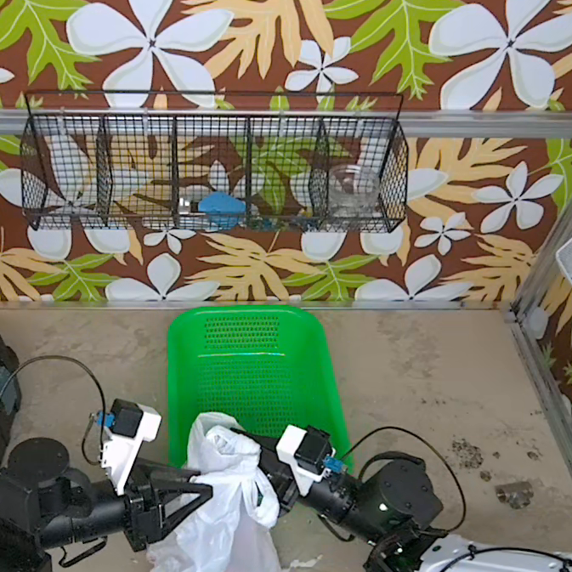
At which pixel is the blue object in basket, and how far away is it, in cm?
(218, 207), 96.4 cm
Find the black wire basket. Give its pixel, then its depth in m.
(155, 161), 0.998 m
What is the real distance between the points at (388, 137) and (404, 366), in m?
0.411
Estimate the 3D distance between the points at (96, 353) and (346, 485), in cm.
61.5
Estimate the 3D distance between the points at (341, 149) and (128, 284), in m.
0.478
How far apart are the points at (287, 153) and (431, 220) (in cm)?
32.3
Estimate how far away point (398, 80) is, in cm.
91.8
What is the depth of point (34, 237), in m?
1.148
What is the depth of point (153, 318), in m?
1.217
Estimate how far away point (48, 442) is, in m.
0.596
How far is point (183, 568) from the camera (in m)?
0.708
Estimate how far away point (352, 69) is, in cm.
90.7
